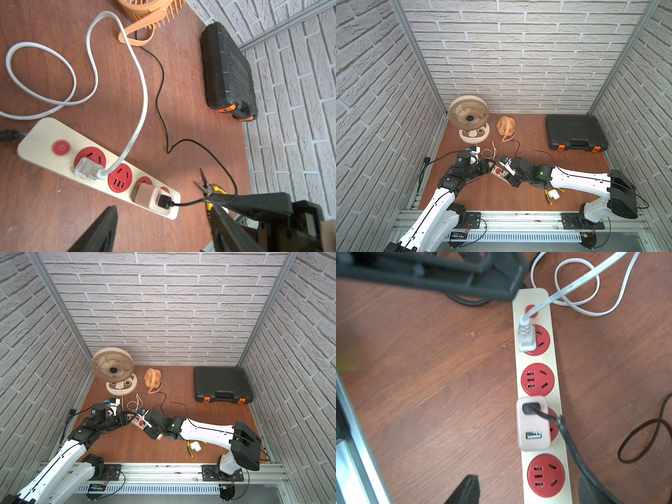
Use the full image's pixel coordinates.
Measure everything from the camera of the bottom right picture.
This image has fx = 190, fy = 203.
Planning a pinch grasp on the pink adapter at (532, 428): how wide is it?
A) 1.5 inches B) 1.0 inches
B
depth from camera for the pink adapter at (532, 428)
A) 11.8 inches B) 5.8 inches
B
